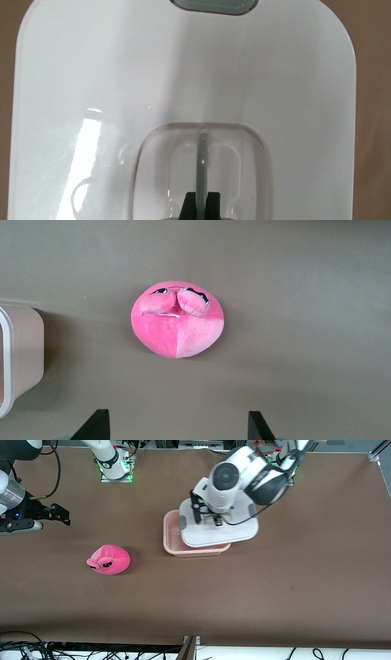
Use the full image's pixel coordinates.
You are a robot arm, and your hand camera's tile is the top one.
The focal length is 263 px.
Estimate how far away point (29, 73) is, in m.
0.15
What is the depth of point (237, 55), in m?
0.18
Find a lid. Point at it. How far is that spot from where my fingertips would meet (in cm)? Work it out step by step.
Where the fingertips would meet: pixel (201, 208), depth ≈ 16.4 cm
Lid: pixel (94, 99), depth ≈ 16.5 cm
Forward = object depth - fingertip depth = 16.5 - 16.4 = 0.1 cm
Right of the fingertips ≈ -6.8 cm
Down from the fingertips ≈ -6.8 cm
Straight-line distance = √(forward² + right² + down²) = √(0.1² + (-6.8)² + (-6.8)²) = 9.6 cm
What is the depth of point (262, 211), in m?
0.19
